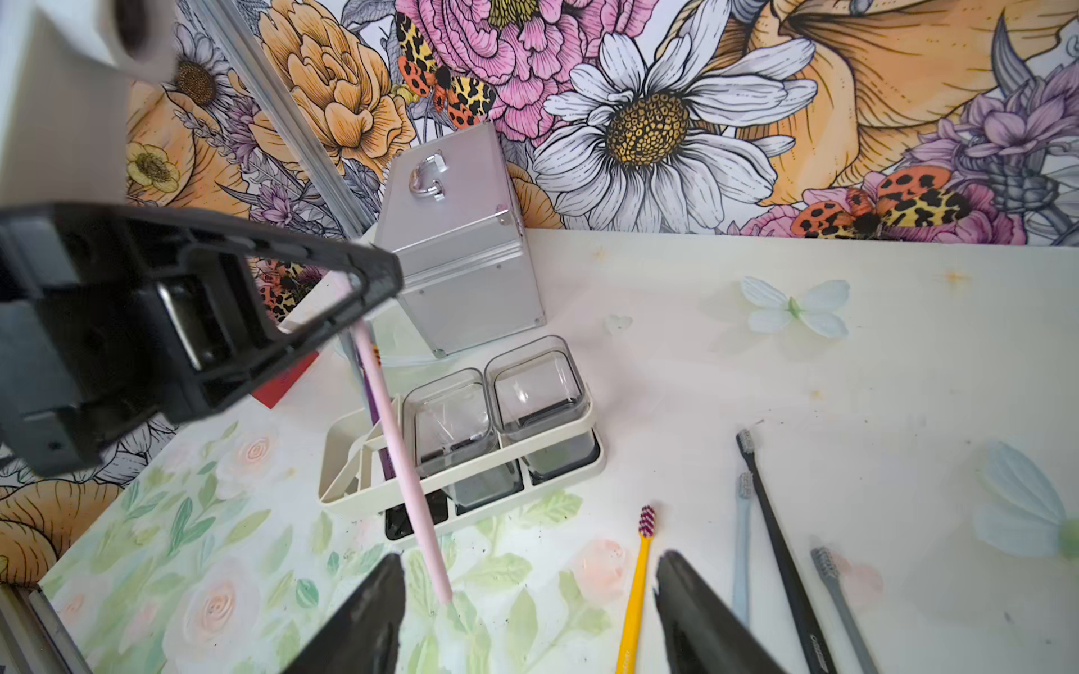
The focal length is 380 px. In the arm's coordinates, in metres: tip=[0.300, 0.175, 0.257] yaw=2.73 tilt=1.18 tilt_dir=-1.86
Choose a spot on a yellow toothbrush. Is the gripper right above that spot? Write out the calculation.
Yellow toothbrush: at (631, 630)
Going straight down, the gripper lands at: (622, 650)
Offset right in the image ≈ 0.008 m
Offset up in the image ≈ 0.011 m
Image right, in the arm's axes = (cos(yaw), sin(yaw)) = (cos(2.73), sin(2.73)) = (-0.916, 0.400)
Image up, in the arm's axes = (-sin(yaw), cos(yaw)) = (-0.400, -0.916)
Move = offset right · image right + offset up · image up = 0.008 · (-0.916, 0.400) + 0.011 · (-0.400, -0.916) = (-0.012, -0.007) m
Goal = tip + move = (0.300, 0.175) + (-0.012, -0.007) = (0.288, 0.168) m
Distance to move = √((-0.012)² + (-0.007)²) = 0.014 m
Lined up (within 0.02 m)? 0.014 < 0.02, so yes
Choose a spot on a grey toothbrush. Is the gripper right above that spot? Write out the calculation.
Grey toothbrush: at (822, 558)
Going straight down, the gripper lands at: (622, 650)
Offset right in the image ≈ 0.151 m
Offset up in the image ≈ 0.049 m
Image right, in the arm's axes = (cos(yaw), sin(yaw)) = (cos(2.73), sin(2.73)) = (-0.916, 0.400)
Image up, in the arm's axes = (-sin(yaw), cos(yaw)) = (-0.400, -0.916)
Move = offset right · image right + offset up · image up = 0.151 · (-0.916, 0.400) + 0.049 · (-0.400, -0.916) = (-0.158, 0.016) m
Goal = tip + move = (0.300, 0.175) + (-0.158, 0.016) = (0.142, 0.191) m
Distance to move = √((-0.158)² + 0.016²) = 0.159 m
Lined up (within 0.02 m)? 0.159 ≥ 0.02, so no
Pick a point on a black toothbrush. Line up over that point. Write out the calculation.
Black toothbrush: at (811, 637)
Going straight down, the gripper lands at: (622, 650)
Offset right in the image ≈ 0.127 m
Offset up in the image ≈ 0.006 m
Image right, in the arm's axes = (cos(yaw), sin(yaw)) = (cos(2.73), sin(2.73)) = (-0.916, 0.400)
Image up, in the arm's axes = (-sin(yaw), cos(yaw)) = (-0.400, -0.916)
Move = offset right · image right + offset up · image up = 0.127 · (-0.916, 0.400) + 0.006 · (-0.400, -0.916) = (-0.119, 0.045) m
Goal = tip + move = (0.300, 0.175) + (-0.119, 0.045) = (0.181, 0.220) m
Distance to move = √((-0.119)² + 0.045²) = 0.127 m
Already lined up (within 0.02 m)? 0.127 ≥ 0.02, so no
